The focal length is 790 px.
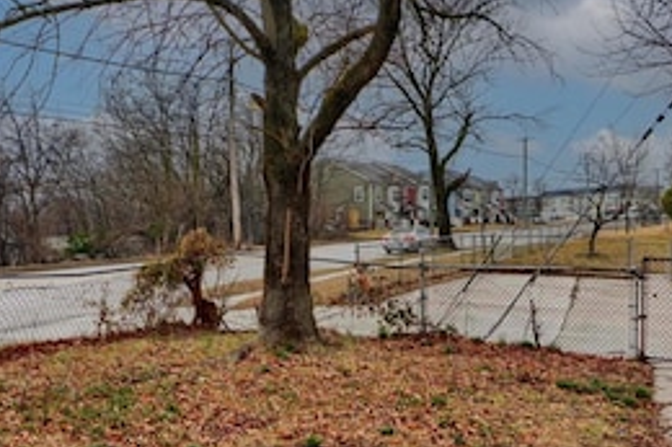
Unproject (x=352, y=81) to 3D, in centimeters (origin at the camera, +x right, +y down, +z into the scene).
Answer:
(17, -138, 775)

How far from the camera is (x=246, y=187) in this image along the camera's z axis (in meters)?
44.0

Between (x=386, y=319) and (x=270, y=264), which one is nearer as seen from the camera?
(x=270, y=264)

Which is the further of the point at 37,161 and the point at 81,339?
the point at 37,161

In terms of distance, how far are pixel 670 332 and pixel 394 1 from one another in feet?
25.4

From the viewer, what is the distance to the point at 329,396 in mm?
6393

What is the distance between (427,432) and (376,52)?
364cm

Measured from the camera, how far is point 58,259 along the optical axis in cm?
3226

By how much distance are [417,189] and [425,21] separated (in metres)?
38.7

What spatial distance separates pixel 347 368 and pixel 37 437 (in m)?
3.08

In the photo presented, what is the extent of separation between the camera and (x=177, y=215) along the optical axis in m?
33.4

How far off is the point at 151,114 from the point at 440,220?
11.9 meters

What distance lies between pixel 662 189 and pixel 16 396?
40.9m

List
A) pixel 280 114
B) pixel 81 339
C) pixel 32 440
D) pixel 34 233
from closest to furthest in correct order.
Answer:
1. pixel 32 440
2. pixel 280 114
3. pixel 81 339
4. pixel 34 233

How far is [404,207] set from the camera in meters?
51.7

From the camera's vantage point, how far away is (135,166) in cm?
3435

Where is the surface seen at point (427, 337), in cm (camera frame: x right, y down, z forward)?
(116, 144, 1002)

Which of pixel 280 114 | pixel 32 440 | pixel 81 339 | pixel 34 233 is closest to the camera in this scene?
pixel 32 440

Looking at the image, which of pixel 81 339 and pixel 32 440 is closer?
pixel 32 440

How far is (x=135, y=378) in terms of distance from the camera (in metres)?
7.07

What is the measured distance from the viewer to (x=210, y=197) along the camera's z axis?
3612 centimetres

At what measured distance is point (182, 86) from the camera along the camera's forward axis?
32.3 feet

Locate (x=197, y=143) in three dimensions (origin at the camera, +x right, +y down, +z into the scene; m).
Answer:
(-5.55, -3.21, 32.14)
